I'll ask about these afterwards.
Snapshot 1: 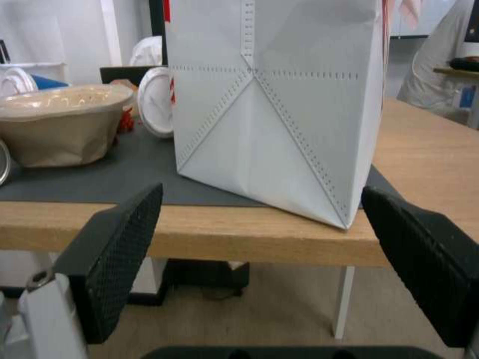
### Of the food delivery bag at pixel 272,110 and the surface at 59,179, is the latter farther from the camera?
yes

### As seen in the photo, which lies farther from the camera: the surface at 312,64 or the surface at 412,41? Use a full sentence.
Of the surface at 312,64 and the surface at 412,41, the camera is farther from the surface at 412,41.

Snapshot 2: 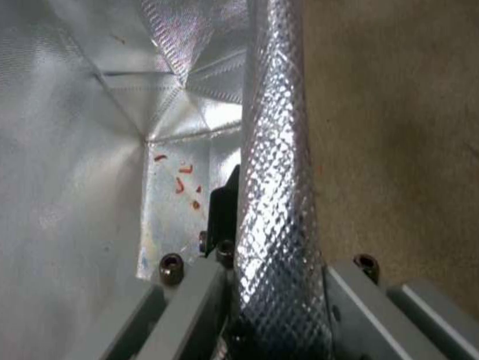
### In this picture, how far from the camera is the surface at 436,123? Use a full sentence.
Seen from the camera, the surface at 436,123 lies at a depth of 25.5 inches.

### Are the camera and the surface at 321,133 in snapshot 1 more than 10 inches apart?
no

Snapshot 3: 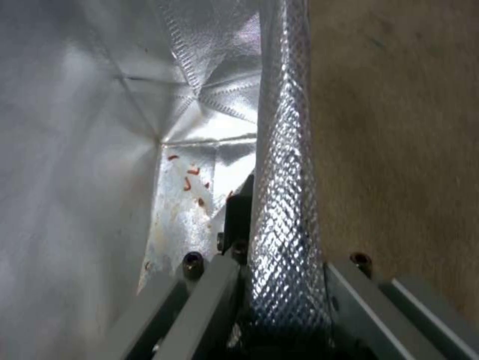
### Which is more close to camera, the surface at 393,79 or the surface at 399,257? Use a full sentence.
Out of the surface at 393,79 and the surface at 399,257, closest to the camera is the surface at 399,257.

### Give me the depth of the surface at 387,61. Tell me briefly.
The surface at 387,61 is at a depth of 21.9 inches.

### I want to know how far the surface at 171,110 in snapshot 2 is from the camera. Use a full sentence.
The camera sees the surface at 171,110 in snapshot 2 at a depth of 11.8 inches.

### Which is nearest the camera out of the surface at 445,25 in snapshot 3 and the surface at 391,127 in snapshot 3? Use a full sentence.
Out of the surface at 445,25 in snapshot 3 and the surface at 391,127 in snapshot 3, closest to the camera is the surface at 391,127 in snapshot 3.

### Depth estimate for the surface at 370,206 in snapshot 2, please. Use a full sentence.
The depth of the surface at 370,206 in snapshot 2 is 22.9 inches.

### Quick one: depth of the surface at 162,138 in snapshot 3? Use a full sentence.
Relative to the camera, the surface at 162,138 in snapshot 3 sits at a depth of 13.1 inches.

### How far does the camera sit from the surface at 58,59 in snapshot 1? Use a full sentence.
The distance from the camera to the surface at 58,59 in snapshot 1 is 32.0 inches.

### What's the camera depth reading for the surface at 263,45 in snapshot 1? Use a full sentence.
The image puts the surface at 263,45 in snapshot 1 at a depth of 7.8 inches.

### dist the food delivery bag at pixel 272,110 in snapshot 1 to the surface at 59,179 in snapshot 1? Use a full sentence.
The food delivery bag at pixel 272,110 in snapshot 1 and the surface at 59,179 in snapshot 1 sit about 10.6 inches from each other.

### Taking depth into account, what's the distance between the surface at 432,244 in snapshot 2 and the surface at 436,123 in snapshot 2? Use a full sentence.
Measured in 3D, the distance from the surface at 432,244 in snapshot 2 to the surface at 436,123 in snapshot 2 is 9.2 inches.

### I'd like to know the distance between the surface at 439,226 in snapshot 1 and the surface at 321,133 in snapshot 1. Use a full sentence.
The surface at 439,226 in snapshot 1 and the surface at 321,133 in snapshot 1 are 4.2 inches apart.

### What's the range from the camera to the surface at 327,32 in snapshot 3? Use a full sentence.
The estimated depth of the surface at 327,32 in snapshot 3 from the camera is 24.2 inches.

